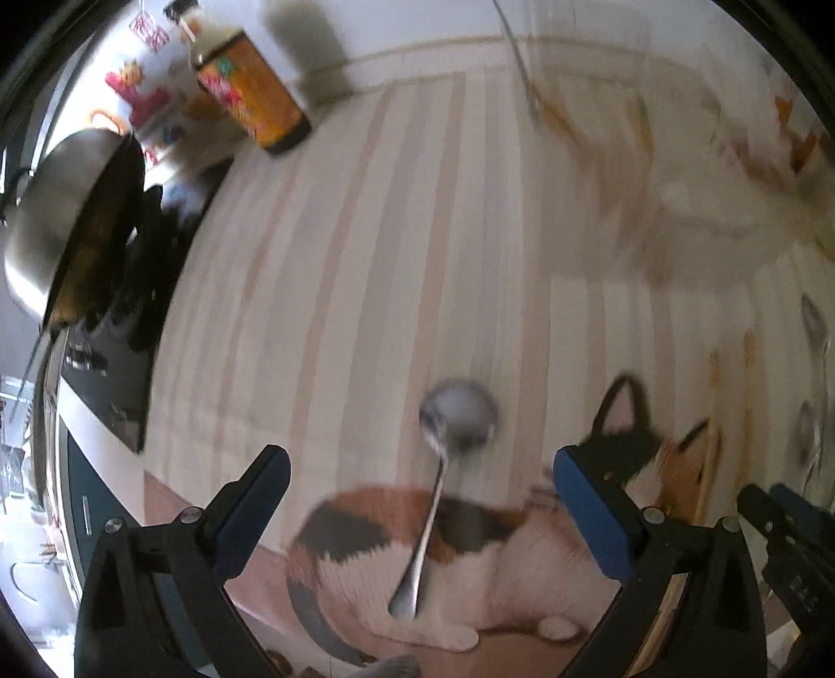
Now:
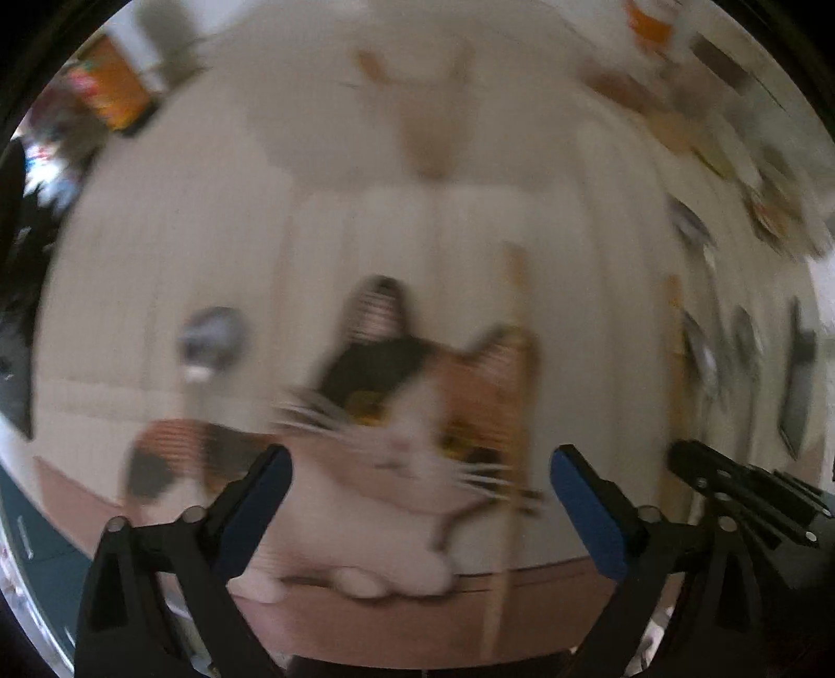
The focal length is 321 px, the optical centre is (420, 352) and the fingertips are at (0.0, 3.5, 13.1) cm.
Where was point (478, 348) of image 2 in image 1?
[687, 438]
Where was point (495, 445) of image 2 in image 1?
[689, 516]
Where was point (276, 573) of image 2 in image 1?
[480, 626]
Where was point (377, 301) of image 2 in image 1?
[619, 393]
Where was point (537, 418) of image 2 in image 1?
[714, 493]
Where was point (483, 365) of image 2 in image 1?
[688, 452]
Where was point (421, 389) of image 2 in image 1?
[647, 472]
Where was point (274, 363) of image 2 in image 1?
[525, 446]
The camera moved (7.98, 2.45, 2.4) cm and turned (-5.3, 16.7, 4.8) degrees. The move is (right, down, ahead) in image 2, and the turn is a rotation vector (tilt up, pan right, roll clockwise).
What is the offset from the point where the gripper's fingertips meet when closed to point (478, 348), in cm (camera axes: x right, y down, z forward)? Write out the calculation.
In image 1: (687, 438)
Lens distortion: too large to triangulate
Depth ≈ 14.1 cm
Right of the camera = (x - centre x) · depth / focal length = (478 - 420) · 14.1 / 321 = 2.5 cm
Down from the camera = (y - centre y) · depth / focal length = (348 - 352) · 14.1 / 321 = -0.2 cm
From the fingertips = (right, down, depth) - fingertips = (2.5, -0.2, 14.1) - (0.0, 3.5, 13.1) = (2.5, -3.7, 1.0) cm
If I closed now, would that point be between the fingertips? no
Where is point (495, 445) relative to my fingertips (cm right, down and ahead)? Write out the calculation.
In image 1: (689, 516)
Lens distortion: too large to triangulate
Depth ≈ 13.6 cm
Right of the camera ≈ 3.3 cm
Down from the camera ≈ 4.1 cm
From the fingertips = (right, down, depth) - fingertips = (3.3, 4.1, 13.6) - (0.0, 3.5, 13.1) = (3.3, 0.6, 0.5) cm
If I closed now, would that point be between the fingertips? maybe
